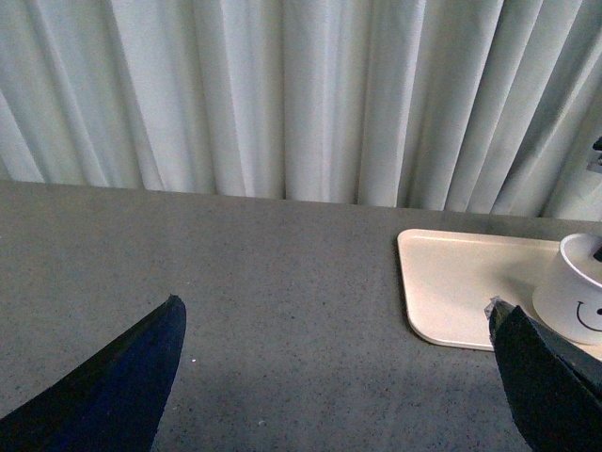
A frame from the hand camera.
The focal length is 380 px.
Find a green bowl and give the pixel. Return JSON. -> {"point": null}
Give a pixel on a mug, and its distance along the optical axis in inches. Return JSON. -> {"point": [575, 291], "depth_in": 14.2}
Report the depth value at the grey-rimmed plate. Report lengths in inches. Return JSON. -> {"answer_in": null}
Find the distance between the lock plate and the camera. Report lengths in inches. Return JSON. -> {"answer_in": null}
